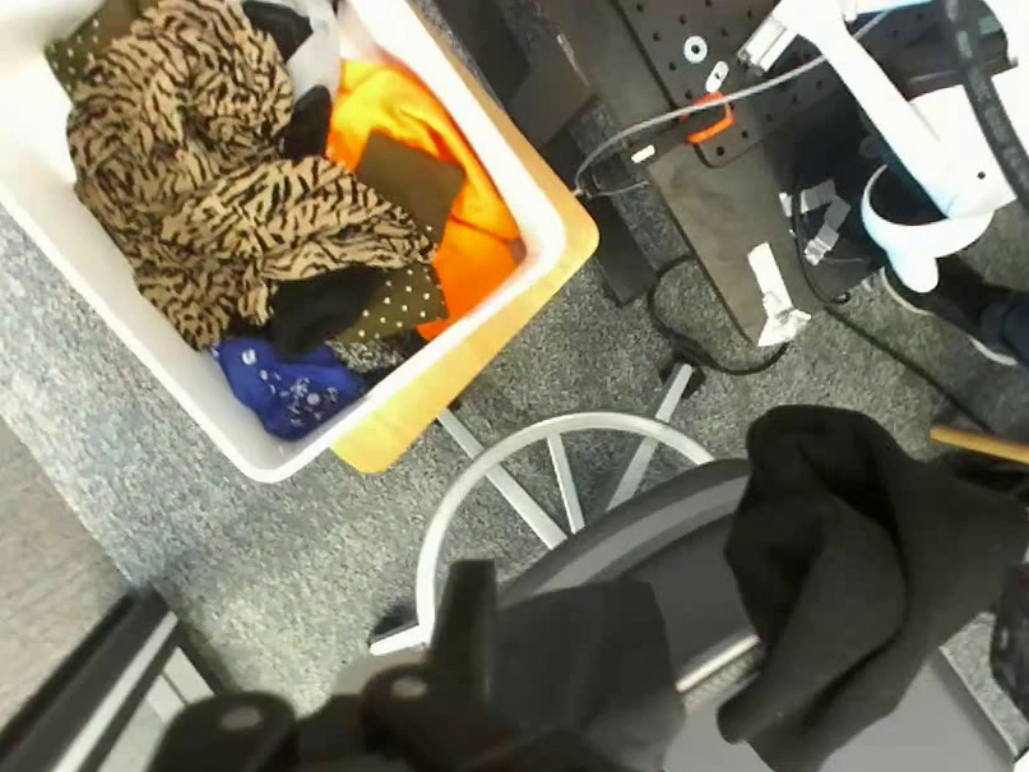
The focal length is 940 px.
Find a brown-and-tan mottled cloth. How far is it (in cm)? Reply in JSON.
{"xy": [227, 218], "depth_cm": 71.5}
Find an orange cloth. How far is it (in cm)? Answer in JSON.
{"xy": [385, 103], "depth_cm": 72.6}
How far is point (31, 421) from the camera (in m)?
1.441
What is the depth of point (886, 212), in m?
0.713
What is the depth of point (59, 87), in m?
0.713
